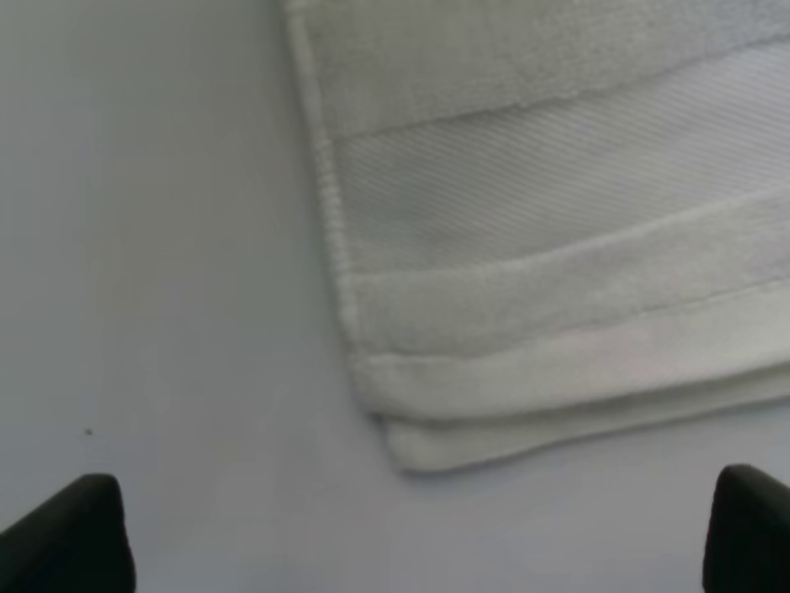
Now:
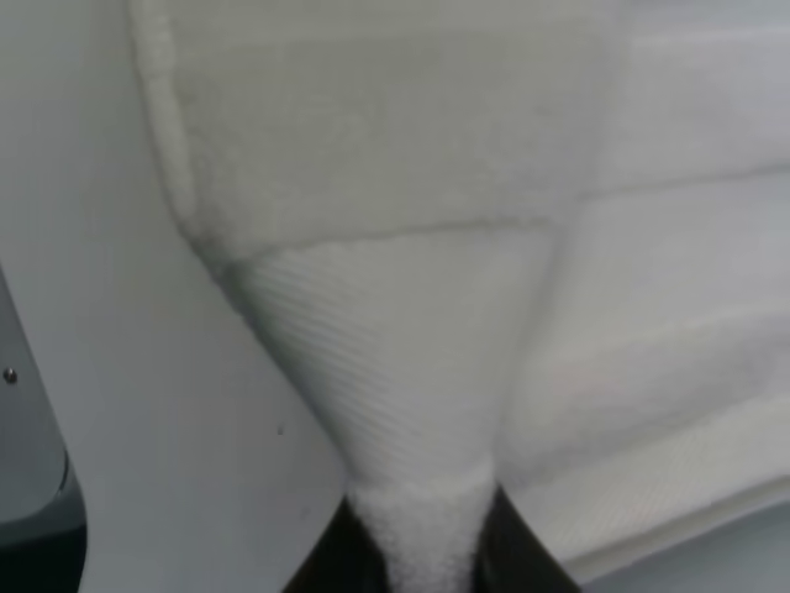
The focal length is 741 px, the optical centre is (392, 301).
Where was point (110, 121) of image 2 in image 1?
out of view
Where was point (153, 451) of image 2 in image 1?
out of view
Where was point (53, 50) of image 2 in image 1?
out of view
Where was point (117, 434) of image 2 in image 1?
out of view
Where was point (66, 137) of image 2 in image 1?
out of view
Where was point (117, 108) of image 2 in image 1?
out of view
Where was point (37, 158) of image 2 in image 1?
out of view
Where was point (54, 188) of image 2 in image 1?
out of view
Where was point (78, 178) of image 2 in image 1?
out of view
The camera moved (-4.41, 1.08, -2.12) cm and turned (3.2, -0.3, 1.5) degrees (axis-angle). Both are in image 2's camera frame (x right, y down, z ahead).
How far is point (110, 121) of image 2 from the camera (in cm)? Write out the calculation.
Match in image 1: out of view, so can't triangulate
Depth by eye ≈ 20.0 cm
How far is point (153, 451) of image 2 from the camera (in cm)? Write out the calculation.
Match in image 1: out of view, so can't triangulate
Depth by eye ≈ 22.1 cm
